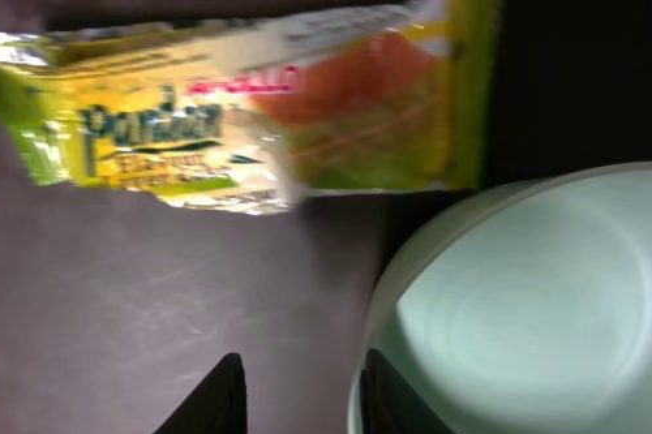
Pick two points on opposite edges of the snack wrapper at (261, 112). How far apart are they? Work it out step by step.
Real size: about 13.2 cm
Edges: (9, 132), (485, 96)
Apparent size = sqrt((485 - 9)^2 + (132 - 96)^2) = 477 px
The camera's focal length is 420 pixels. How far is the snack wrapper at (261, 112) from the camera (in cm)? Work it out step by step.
Depth = focal length * real size / apparent size = 420 * 13.2 / 477 = 11.6 cm
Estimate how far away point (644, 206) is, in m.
0.123
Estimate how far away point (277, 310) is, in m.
0.147
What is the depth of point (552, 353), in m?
0.140
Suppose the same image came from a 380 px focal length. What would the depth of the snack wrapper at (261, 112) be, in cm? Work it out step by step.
Depth = focal length * real size / apparent size = 380 * 13.2 / 477 = 10.5 cm
